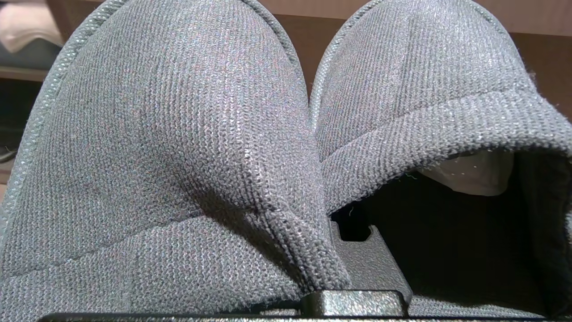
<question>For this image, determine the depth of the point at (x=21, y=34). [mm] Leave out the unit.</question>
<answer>645</answer>
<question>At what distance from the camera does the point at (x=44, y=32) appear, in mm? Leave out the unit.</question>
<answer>655</answer>
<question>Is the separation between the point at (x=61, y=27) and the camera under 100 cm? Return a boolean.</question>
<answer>True</answer>
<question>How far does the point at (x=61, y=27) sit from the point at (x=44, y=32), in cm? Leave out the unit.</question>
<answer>9.9</answer>
